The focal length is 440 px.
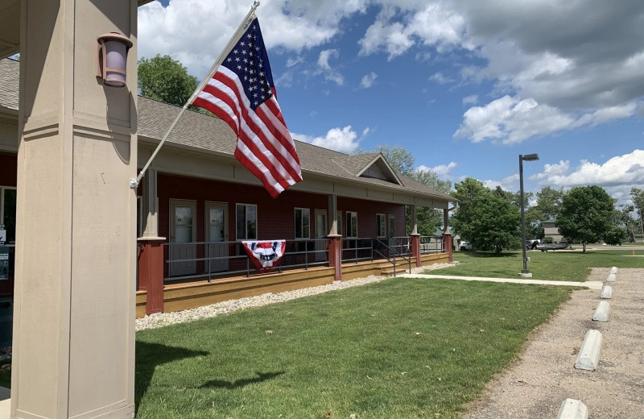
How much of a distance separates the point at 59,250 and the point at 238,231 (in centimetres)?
1117

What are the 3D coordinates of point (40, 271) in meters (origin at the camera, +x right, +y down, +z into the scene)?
(-2.18, 0.48, 3.41)

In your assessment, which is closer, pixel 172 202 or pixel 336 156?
pixel 172 202

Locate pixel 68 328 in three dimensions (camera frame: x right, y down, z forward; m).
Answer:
(-1.90, 0.89, 3.29)

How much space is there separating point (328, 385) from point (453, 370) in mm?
1618

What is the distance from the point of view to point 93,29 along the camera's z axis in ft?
12.0

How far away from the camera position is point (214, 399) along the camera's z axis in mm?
4371

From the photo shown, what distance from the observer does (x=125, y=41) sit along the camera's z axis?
3.64m

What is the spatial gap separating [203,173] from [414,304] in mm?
5870

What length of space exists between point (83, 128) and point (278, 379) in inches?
131

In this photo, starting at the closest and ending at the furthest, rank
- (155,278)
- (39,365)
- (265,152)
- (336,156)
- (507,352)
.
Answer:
(39,365), (265,152), (507,352), (155,278), (336,156)

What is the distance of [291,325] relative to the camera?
8086mm

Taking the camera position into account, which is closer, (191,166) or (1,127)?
(1,127)

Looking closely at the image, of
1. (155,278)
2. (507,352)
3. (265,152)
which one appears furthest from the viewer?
(155,278)

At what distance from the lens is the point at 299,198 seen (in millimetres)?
17125

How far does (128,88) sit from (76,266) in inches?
62.7

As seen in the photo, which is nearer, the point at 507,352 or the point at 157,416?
the point at 157,416

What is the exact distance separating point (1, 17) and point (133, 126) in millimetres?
1967

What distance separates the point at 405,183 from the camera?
936 inches

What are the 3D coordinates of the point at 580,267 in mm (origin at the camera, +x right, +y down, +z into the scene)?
(13102, 2914, 22250)

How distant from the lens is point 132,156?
3.88m

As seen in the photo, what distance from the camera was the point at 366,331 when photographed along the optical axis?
24.5ft

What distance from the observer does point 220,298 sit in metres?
10.8
